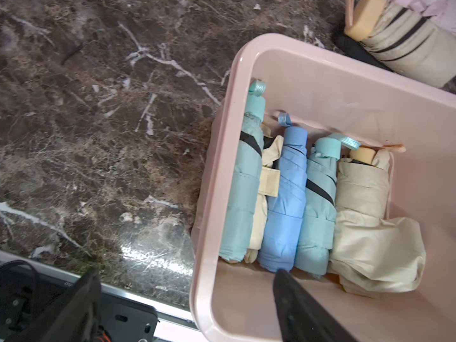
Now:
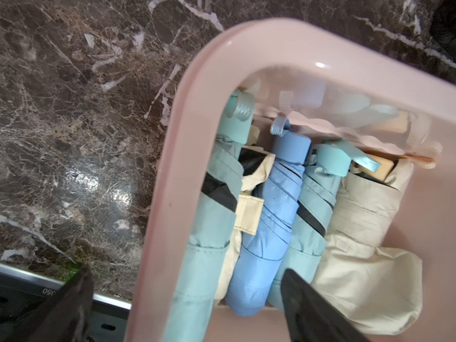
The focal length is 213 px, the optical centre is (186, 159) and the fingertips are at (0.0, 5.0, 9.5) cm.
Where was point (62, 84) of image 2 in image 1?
[79, 117]
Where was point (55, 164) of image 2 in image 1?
[74, 172]
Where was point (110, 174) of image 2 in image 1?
[114, 175]
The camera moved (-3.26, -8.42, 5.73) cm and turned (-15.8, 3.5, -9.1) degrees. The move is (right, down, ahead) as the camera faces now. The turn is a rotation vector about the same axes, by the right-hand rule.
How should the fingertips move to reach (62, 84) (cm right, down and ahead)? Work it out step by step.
Same point in image 1: (79, 117)
Lens distortion: small
With the camera's turn undone = (79, 117) rotated by (15.8, -3.5, 9.1) degrees = (63, 27)
Parallax in y = 27 − 84 = -57 px
Pixels from centre = 27 − 159 = -132 px
Depth = (focal length × move down − pixels from centre × move ahead) / parallax = (213 × (-8.42) − (-132) × 5.73) / (-57) = (-1793.46 − (-756.36)) / (-57) = -1037.1 / (-57) = 18.2 cm
Right of the camera ≈ -10.6 cm
Down from the camera ≈ -6.0 cm
From the fingertips = (right, down, depth) − fingertips = (-10.6, -6.0, 18.2) − (0.0, 5.0, 9.5) = (-10.6, -11.0, 8.7) cm
Between the fingers? no
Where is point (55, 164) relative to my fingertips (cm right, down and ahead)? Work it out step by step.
Same point in image 1: (74, 172)
Lens distortion: small
With the camera's turn undone = (74, 172) rotated by (15.8, -3.5, 9.1) degrees = (57, 92)
Parallax in y = 92 − 164 = -72 px
Pixels from centre = 92 − 159 = -67 px
Depth = (focal length × move down − pixels from centre × move ahead) / parallax = (213 × (-8.42) − (-67) × 5.73) / (-72) = (-1793.46 − (-383.91)) / (-72) = -1409.55 / (-72) = 19.6 cm
Right of the camera = (x − centre x) × depth / focal length = (55 − 186) × 19.6 / 213 = -12.1 cm
Down from the camera = (y − centre y) × depth / focal length = (164 − 159) × 19.6 / 213 = 0.5 cm
From the fingertips = (right, down, depth) − fingertips = (-12.1, 0.5, 19.6) − (0.0, 5.0, 9.5) = (-12.1, -4.5, 10.1) cm
Between the fingers? no
